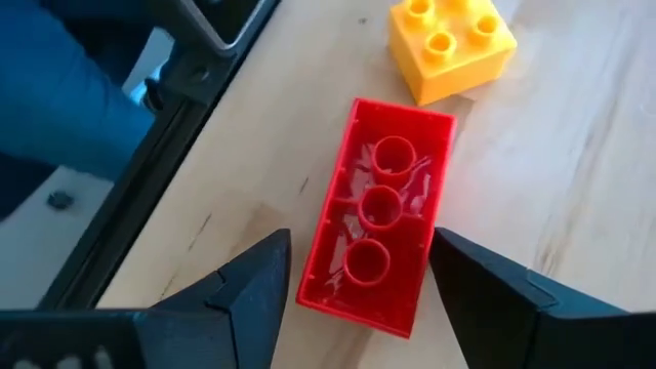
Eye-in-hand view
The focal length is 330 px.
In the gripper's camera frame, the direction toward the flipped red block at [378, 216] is up.
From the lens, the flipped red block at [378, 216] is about 4 inches away.
